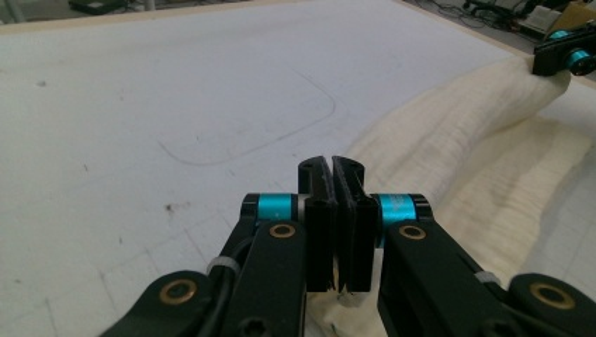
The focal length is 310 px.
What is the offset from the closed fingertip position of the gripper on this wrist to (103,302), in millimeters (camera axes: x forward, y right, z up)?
(14, -91, -49)

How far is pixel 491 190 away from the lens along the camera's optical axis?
0.700ft

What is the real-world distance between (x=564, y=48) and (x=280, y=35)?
0.261 meters

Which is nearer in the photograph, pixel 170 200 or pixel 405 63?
pixel 170 200

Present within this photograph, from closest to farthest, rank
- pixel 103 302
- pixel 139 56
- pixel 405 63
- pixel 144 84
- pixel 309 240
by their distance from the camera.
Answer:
pixel 309 240, pixel 103 302, pixel 144 84, pixel 139 56, pixel 405 63

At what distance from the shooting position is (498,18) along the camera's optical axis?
295.0cm

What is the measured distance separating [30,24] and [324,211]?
1.175 feet

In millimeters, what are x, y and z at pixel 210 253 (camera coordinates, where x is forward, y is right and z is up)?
(150, -43, -42)

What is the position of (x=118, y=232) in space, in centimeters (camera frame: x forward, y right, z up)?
(15.0, -8.9, -3.2)

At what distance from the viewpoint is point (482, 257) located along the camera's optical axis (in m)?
0.172

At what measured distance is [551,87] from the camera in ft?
0.829

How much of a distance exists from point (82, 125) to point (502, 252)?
27.3 cm

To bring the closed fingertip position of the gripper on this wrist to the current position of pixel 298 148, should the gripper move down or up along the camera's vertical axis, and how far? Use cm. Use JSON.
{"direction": "up", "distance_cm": 2.2}

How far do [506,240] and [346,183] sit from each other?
152 mm

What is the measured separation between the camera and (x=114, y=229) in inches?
5.94

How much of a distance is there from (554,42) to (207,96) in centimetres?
28.3

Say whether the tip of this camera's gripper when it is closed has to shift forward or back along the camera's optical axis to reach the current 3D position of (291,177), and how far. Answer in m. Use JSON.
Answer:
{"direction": "forward", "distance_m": 0.080}

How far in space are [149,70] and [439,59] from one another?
32.1cm

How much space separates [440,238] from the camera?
69 mm

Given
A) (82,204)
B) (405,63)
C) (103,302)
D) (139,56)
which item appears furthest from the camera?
(405,63)

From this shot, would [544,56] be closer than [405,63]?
Yes

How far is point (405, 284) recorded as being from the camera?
6.2 cm

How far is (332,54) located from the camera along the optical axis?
1.092 feet

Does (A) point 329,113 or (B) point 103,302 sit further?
(A) point 329,113

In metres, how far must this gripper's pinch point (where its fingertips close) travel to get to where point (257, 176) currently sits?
0.084

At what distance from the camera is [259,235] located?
69 mm

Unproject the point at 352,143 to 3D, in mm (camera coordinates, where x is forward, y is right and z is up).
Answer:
(227, 40, 18)
